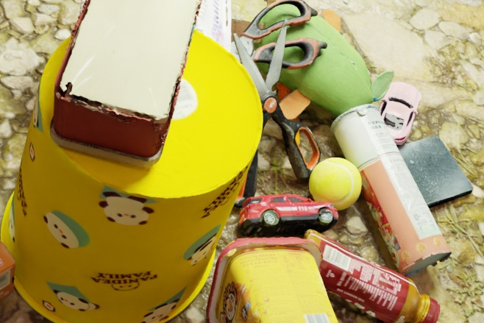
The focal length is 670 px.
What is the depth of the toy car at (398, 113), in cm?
95.9
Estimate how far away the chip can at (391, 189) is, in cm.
85.7
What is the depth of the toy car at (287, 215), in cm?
79.5
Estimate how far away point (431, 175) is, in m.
0.922
